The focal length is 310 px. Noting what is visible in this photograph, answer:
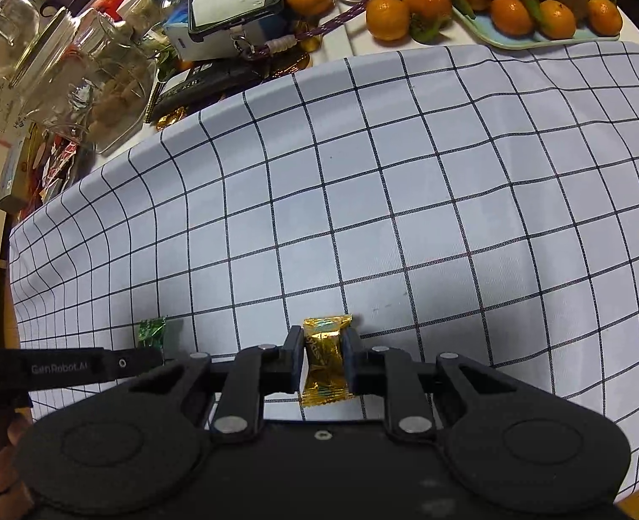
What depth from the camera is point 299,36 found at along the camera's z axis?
21.5 cm

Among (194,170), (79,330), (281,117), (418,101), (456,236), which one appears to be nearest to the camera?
(456,236)

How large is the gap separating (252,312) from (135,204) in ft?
0.55

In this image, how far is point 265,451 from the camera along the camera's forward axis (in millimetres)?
50

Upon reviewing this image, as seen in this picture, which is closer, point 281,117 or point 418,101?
point 418,101

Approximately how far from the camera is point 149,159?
23.7 centimetres

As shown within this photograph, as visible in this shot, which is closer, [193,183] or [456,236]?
[456,236]

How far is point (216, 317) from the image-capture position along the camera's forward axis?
0.728ft

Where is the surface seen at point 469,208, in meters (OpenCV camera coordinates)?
(0.093, -0.032, 0.177)

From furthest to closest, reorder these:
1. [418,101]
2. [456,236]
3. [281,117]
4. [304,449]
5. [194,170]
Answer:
[194,170] > [281,117] > [418,101] > [456,236] > [304,449]

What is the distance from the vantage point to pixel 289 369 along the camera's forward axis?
0.09 metres

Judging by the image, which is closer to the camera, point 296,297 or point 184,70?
point 296,297

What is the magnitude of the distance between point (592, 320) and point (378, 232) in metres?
0.15

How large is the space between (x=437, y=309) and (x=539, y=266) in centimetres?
7.0

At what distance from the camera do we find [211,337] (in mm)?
220

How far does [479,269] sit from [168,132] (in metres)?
0.25

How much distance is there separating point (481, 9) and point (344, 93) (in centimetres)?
16.0

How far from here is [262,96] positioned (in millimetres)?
209

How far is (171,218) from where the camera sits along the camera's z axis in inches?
10.05

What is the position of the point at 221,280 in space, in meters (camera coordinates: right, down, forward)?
(-0.073, 0.015, 0.226)

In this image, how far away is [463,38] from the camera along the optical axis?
0.20 m

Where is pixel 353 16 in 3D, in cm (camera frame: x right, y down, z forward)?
(2.8, -20.8, 20.9)

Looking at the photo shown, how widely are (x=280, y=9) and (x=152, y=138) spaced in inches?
5.91
